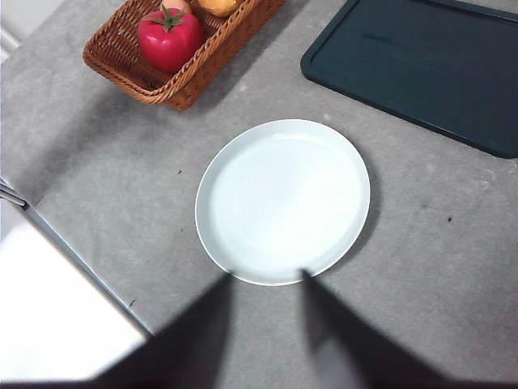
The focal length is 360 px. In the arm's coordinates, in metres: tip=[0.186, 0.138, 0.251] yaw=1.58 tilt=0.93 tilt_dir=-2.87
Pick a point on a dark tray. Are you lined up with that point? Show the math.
Dark tray: pixel (434, 64)
Going straight down, the gripper lands at: (351, 353)
Error right in the image ≈ 0.122 m
Error up in the image ≈ 0.284 m
Image right, in the arm's axes = (cos(yaw), sin(yaw)) = (cos(1.58), sin(1.58)) = (-0.009, 1.000)
Image up, in the arm's axes = (-sin(yaw), cos(yaw)) = (-1.000, -0.009)
Move = error right × image right + error up × image up = 0.122 × (-0.009, 1.000) + 0.284 × (-1.000, -0.009) = (-0.285, 0.119) m
Goal = tip + move = (0.186, 0.138) + (-0.285, 0.119) = (-0.099, 0.257) m
Distance to move = √((-0.285)² + 0.119²) = 0.309 m
Lined up (within 0.02 m)? 0.309 ≥ 0.02, so no
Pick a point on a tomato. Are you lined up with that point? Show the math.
Tomato: pixel (170, 32)
Going straight down, the gripper lands at: (351, 353)
Error right in the image ≈ -0.172 m
Error up in the image ≈ 0.363 m
Image right, in the arm's axes = (cos(yaw), sin(yaw)) = (cos(1.58), sin(1.58)) = (-0.009, 1.000)
Image up, in the arm's axes = (-sin(yaw), cos(yaw)) = (-1.000, -0.009)
Move = error right × image right + error up × image up = -0.172 × (-0.009, 1.000) + 0.363 × (-1.000, -0.009) = (-0.361, -0.175) m
Goal = tip + move = (0.186, 0.138) + (-0.361, -0.175) = (-0.175, -0.037) m
Distance to move = √((-0.361)² + (-0.175)²) = 0.401 m
Lined up (within 0.02 m)? 0.401 ≥ 0.02, so no
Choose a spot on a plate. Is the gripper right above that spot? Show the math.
Plate: pixel (283, 198)
Going straight down, the gripper lands at: (351, 353)
Error right in the image ≈ -0.053 m
Error up in the image ≈ 0.151 m
Image right, in the arm's axes = (cos(yaw), sin(yaw)) = (cos(1.58), sin(1.58)) = (-0.009, 1.000)
Image up, in the arm's axes = (-sin(yaw), cos(yaw)) = (-1.000, -0.009)
Move = error right × image right + error up × image up = -0.053 × (-0.009, 1.000) + 0.151 × (-1.000, -0.009) = (-0.151, -0.054) m
Goal = tip + move = (0.186, 0.138) + (-0.151, -0.054) = (0.035, 0.084) m
Distance to move = √((-0.151)² + (-0.054)²) = 0.160 m
Lined up (within 0.02 m)? 0.160 ≥ 0.02, so no
